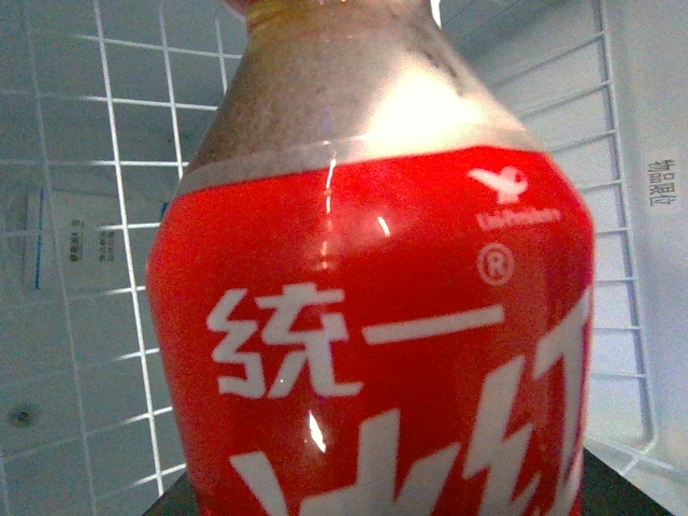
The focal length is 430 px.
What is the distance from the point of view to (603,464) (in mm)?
73

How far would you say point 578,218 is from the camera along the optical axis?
70 millimetres

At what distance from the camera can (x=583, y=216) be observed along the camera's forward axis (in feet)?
0.235
